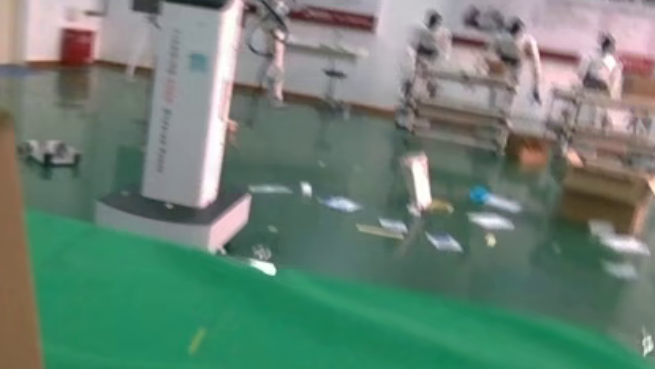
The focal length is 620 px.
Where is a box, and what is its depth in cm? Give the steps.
Pixel: (600, 189)
Edges: (606, 221), (620, 167)
Apparent span = √((620 − 606)² + (221 − 167)²) = 56 px
Physical span ≈ 39.0 cm
Distance = focal length × physical span / apparent span = 620 × 39.0 / 56 = 431.8 cm
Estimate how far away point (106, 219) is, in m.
2.491
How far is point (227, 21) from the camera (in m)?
2.522
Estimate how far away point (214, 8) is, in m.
2.484
